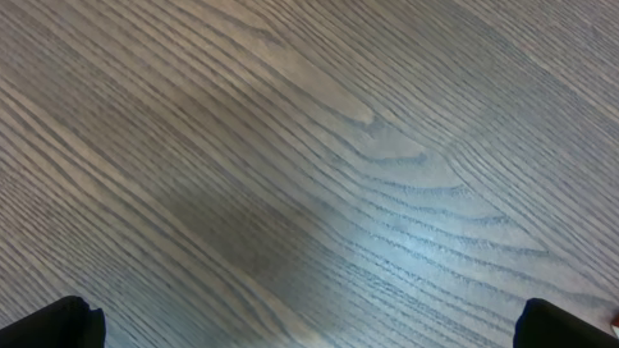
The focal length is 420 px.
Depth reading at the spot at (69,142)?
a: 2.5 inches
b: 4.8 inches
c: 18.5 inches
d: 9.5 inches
d
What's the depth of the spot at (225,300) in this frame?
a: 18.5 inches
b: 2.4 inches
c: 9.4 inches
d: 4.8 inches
c
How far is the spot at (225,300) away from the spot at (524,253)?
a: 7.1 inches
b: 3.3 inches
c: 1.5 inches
a
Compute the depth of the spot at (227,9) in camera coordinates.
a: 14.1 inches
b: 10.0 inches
b
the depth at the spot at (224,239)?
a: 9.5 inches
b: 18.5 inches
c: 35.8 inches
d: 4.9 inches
a
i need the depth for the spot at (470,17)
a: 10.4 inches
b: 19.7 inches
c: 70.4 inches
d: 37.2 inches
a
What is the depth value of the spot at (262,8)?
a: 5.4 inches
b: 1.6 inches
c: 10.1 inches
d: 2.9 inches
c
